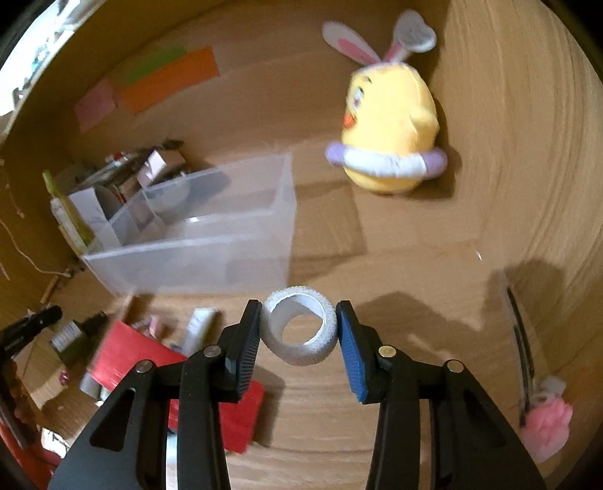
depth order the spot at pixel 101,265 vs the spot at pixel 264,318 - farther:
The spot at pixel 101,265
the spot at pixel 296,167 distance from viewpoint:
15.8 inches
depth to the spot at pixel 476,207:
8.1 inches
